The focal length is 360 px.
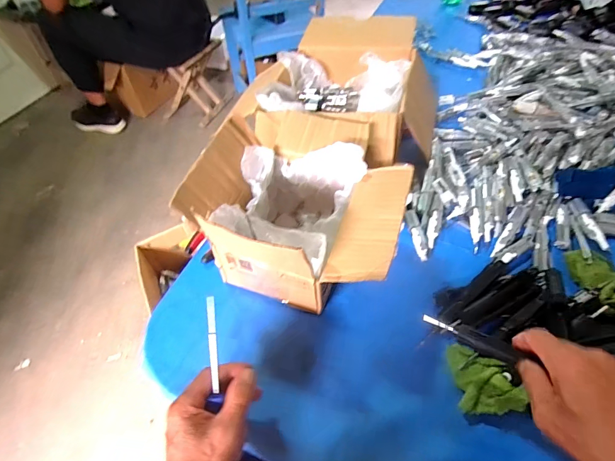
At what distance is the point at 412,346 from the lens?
462mm

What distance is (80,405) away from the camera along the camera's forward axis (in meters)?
1.06

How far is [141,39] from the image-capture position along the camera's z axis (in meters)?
1.56

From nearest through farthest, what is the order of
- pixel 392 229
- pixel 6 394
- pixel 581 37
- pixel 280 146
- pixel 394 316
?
pixel 392 229, pixel 394 316, pixel 280 146, pixel 581 37, pixel 6 394

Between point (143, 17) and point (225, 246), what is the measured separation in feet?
5.03

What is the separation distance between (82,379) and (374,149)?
1115 millimetres

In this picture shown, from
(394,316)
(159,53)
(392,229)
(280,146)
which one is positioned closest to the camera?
(392,229)

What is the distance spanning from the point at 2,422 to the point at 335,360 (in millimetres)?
1127

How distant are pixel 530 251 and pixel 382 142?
27.8 cm

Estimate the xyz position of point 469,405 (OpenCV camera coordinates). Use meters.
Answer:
(0.182, 0.198, 0.397)

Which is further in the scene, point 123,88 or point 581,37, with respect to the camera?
point 123,88

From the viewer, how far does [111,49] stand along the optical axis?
153.0cm

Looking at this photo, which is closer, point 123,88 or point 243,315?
point 243,315

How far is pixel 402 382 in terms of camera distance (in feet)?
1.43

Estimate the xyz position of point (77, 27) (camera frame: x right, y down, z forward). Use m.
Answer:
(-0.889, -0.784, 1.401)

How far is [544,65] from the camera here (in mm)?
765

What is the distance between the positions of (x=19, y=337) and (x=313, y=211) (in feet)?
3.86

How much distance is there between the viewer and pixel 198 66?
1763 mm

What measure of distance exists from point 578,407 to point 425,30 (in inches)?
40.02

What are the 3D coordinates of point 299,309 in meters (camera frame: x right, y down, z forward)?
(-0.011, 0.110, 0.496)

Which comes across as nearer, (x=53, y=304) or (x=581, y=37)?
(x=581, y=37)

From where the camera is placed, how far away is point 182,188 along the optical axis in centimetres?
43.0

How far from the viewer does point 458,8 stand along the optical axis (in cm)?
106.7
